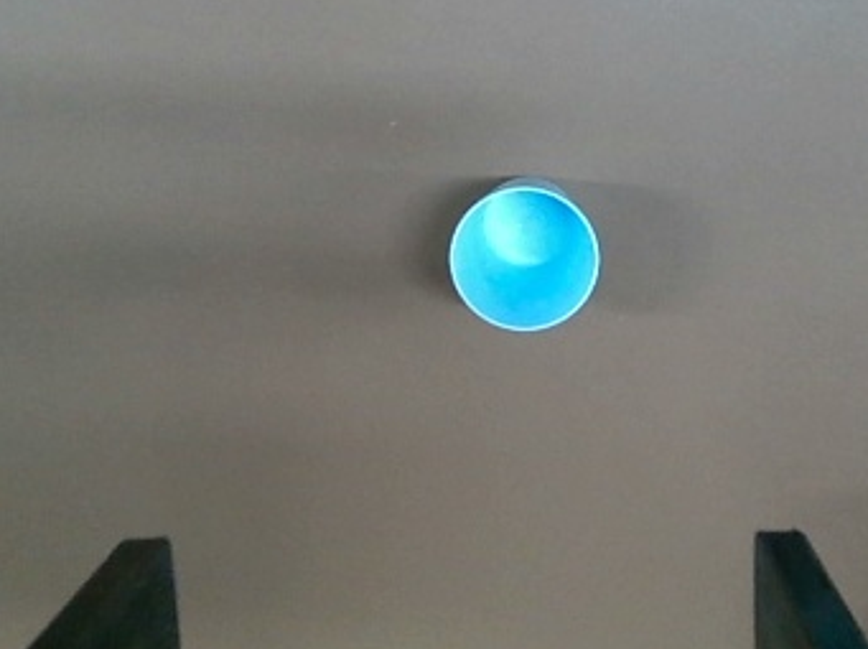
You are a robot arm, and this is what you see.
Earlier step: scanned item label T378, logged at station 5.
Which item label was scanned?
Label T378
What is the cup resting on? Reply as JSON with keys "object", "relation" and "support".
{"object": "cup", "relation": "on", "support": "plain grey-brown surface"}
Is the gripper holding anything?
No, nothing is between the gripper's fingers.
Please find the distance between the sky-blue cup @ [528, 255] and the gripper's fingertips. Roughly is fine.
Around 43cm
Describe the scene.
A bright blue cup with a pale rim stands on a plain grey-brown surface, seen from above. Soft shadows fall on either side of it. Two dark gripper fingers show at the bottom left and bottom right corners.
